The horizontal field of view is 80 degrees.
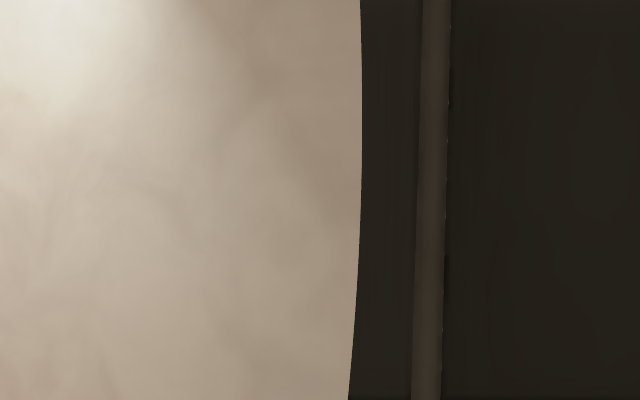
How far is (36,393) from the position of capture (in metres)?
1.394

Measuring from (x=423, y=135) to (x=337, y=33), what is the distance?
0.426 m

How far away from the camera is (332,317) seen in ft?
3.773

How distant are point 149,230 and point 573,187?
134.4 centimetres

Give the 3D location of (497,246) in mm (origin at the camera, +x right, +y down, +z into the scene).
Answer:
(175, 46, 378)

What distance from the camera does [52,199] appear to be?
1.439 metres

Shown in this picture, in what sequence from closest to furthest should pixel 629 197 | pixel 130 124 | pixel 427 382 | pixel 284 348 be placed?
pixel 629 197 → pixel 427 382 → pixel 284 348 → pixel 130 124

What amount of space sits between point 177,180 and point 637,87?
4.327 feet

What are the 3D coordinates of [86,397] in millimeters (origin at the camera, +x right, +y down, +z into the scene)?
(-815, 690, 1341)

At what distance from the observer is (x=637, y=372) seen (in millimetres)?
136

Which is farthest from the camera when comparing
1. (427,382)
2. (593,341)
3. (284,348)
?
(284,348)

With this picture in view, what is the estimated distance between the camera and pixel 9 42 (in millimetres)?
1549

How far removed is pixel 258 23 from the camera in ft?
4.200

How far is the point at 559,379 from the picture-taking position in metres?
0.208

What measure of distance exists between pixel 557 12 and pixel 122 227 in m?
1.419

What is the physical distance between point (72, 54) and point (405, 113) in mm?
1774

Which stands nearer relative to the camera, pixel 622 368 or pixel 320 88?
pixel 622 368

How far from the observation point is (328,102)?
120.1 cm

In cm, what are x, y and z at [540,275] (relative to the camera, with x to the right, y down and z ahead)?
(14.1, 4.8, 24.5)

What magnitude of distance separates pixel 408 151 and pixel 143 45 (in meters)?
1.544

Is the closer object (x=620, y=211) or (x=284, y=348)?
(x=620, y=211)

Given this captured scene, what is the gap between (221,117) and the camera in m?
1.289

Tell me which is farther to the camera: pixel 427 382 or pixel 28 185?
pixel 28 185
